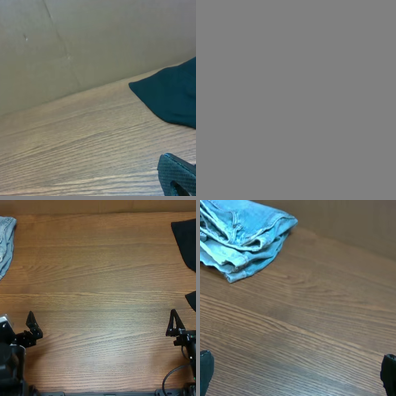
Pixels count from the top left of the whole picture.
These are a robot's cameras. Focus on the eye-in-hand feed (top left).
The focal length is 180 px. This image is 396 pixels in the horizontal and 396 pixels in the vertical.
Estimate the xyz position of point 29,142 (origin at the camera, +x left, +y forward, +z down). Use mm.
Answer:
(186, 460, 121)

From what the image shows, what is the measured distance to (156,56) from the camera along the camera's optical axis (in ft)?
1.993

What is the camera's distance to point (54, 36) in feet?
1.801

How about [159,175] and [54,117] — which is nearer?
[159,175]

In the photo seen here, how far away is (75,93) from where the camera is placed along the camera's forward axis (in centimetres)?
64.7

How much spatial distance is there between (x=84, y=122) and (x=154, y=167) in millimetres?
219

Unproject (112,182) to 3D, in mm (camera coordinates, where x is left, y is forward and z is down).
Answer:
(-23, 290, 136)

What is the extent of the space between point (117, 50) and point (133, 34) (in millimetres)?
67

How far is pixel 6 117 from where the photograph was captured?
0.661 meters

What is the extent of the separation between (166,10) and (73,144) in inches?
18.14

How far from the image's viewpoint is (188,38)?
58.5 centimetres

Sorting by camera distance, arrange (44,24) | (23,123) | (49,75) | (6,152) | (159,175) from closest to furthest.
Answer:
(159,175), (6,152), (44,24), (23,123), (49,75)

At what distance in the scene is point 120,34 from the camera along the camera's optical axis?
0.562 meters

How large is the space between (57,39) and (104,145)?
1.207 feet

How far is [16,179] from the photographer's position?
354 mm

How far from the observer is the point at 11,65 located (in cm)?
58.3

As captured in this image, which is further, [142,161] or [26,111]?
[26,111]

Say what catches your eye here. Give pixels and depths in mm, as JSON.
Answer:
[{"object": "black garment", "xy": [190, 103], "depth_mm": 397}, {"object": "brown wall", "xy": [38, 49], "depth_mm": 564}]
